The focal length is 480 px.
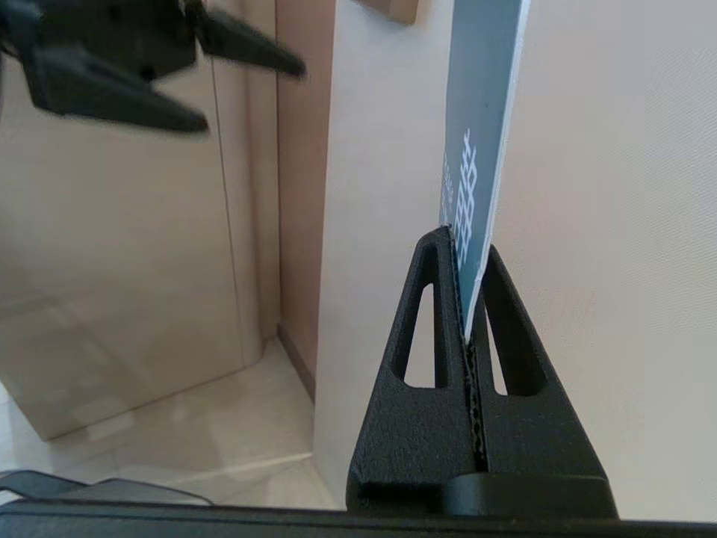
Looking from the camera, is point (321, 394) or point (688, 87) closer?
point (688, 87)

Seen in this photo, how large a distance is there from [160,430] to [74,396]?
0.162 metres

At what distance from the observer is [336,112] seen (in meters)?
0.477

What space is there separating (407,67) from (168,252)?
23.79 inches

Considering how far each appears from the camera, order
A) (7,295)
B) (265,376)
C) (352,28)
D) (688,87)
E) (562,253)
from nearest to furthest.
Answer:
(688,87), (562,253), (352,28), (7,295), (265,376)

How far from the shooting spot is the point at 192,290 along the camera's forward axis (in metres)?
0.906

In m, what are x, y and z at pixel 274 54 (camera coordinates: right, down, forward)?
(-0.047, -0.121, 0.279)

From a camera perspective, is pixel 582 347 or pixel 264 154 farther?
pixel 264 154

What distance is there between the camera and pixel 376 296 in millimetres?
521

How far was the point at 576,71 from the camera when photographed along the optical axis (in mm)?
254

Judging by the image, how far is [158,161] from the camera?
74.8 centimetres

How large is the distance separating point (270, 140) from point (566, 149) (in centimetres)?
63.3

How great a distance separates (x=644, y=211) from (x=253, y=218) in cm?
73.8

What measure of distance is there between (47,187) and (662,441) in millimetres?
769

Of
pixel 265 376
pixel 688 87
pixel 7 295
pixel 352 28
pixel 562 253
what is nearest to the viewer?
pixel 688 87

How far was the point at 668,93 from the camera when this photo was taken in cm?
21.7

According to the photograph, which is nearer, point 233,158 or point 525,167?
point 525,167

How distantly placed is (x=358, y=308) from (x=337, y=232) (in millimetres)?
92

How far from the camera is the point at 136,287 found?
2.766ft

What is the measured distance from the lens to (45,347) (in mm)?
807

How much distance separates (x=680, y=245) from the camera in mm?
230

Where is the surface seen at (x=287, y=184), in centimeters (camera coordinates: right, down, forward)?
(-12.2, -14.9, 86.2)

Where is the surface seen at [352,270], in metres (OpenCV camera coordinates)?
(-0.005, 0.001, 0.549)
